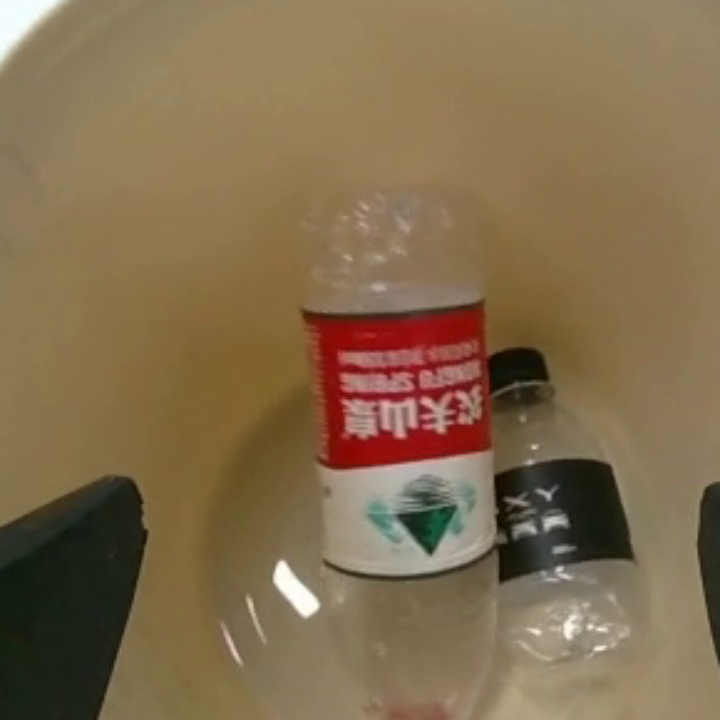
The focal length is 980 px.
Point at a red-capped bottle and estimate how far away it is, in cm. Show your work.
Position in the image: (396, 321)
Endpoints: (320, 506), (493, 493)
Span in pixels = √((493 − 320)² + (506 − 493)²) = 173 px
Physical span ≈ 5.6 cm
Depth = focal length × physical span ÷ span in pixels = 980 × 5.6 ÷ 173 = 31.7 cm
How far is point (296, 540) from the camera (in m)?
0.412
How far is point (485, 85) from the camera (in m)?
0.287
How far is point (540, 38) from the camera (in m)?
0.271
